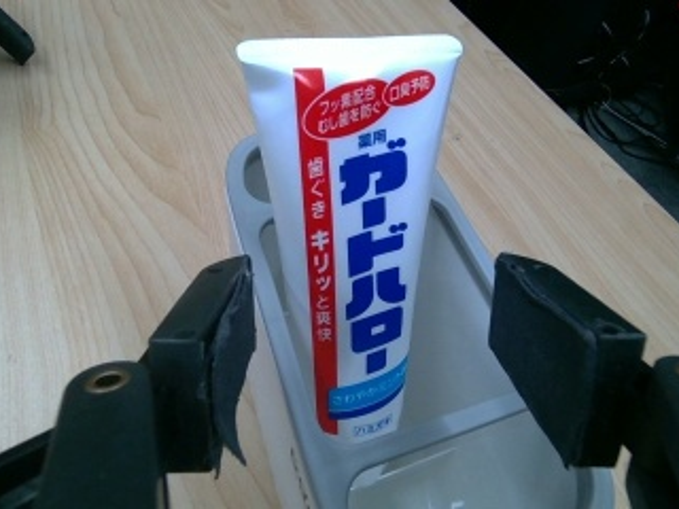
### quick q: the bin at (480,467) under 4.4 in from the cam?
Nope.

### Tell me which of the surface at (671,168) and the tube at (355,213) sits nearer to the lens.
The tube at (355,213), by the look of it.

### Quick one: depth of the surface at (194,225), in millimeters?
It's 276 mm away.

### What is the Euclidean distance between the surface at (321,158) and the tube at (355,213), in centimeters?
Looks like 1.8 cm.

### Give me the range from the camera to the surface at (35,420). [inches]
Looks like 7.9 in.

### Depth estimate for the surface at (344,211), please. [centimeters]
12.3 cm or so.

